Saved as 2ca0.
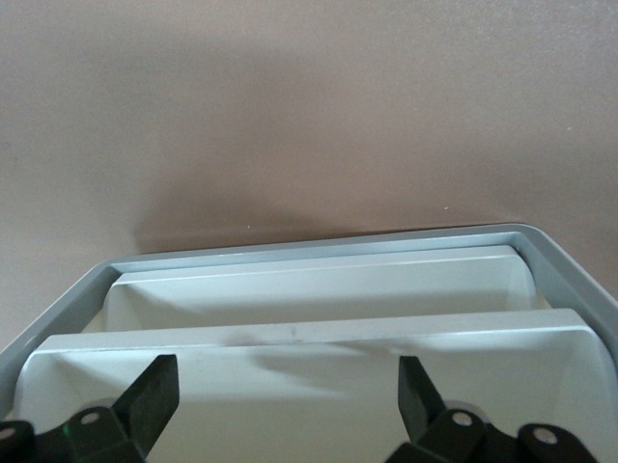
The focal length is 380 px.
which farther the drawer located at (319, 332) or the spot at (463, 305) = the spot at (463, 305)
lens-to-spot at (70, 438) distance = 3.8 inches
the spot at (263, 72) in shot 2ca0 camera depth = 7.9 inches
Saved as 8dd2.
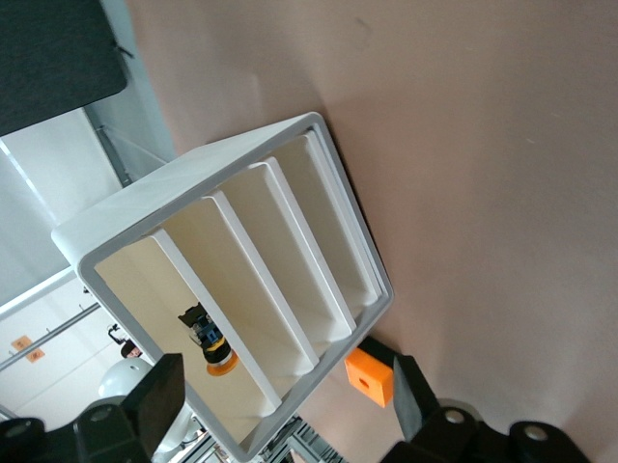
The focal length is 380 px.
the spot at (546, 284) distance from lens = 13.7 inches
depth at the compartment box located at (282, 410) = 17.1 inches
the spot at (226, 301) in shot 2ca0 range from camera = 9.5 inches
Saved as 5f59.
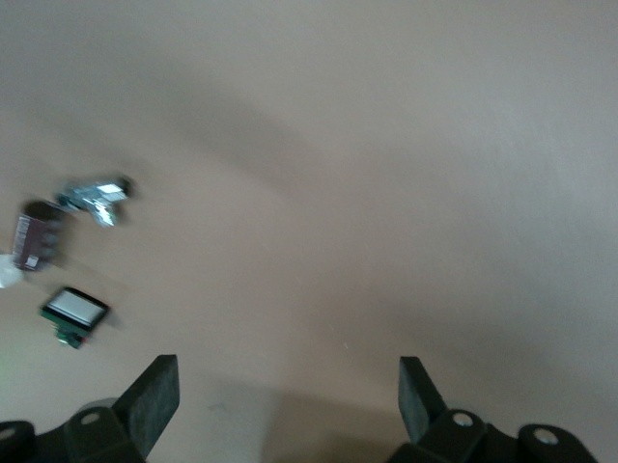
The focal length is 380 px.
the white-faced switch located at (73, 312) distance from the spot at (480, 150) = 15.2 inches
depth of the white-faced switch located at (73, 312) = 14.0 inches
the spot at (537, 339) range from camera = 13.5 inches
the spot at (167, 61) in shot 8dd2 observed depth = 24.3 inches
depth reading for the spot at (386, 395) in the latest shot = 15.4 inches
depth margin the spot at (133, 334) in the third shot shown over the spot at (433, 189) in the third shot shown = 3.8 inches
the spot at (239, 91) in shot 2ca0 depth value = 8.1 inches
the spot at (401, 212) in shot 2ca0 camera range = 9.0 inches
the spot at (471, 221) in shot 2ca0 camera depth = 8.9 inches
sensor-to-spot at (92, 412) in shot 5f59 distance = 4.1 inches
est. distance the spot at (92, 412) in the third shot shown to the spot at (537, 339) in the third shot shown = 14.2 inches
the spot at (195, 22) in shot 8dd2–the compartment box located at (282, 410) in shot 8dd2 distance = 20.3 inches
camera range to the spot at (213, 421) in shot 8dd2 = 14.9 inches
